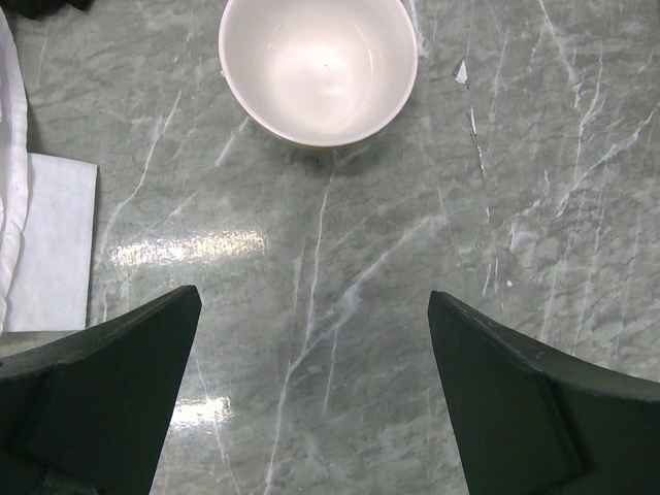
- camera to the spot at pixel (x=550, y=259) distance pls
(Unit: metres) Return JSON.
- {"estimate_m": 0.307}
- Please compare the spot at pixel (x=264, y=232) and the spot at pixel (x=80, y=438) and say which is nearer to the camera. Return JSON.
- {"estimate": "spot at pixel (x=80, y=438)"}
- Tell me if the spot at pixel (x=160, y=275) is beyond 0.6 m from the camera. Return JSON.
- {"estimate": false}
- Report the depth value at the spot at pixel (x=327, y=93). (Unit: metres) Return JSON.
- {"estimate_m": 0.285}
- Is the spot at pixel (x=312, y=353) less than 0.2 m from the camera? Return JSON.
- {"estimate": false}
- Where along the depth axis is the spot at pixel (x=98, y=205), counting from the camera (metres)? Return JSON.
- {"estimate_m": 0.265}
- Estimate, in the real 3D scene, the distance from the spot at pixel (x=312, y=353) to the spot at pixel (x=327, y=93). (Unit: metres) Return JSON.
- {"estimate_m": 0.182}
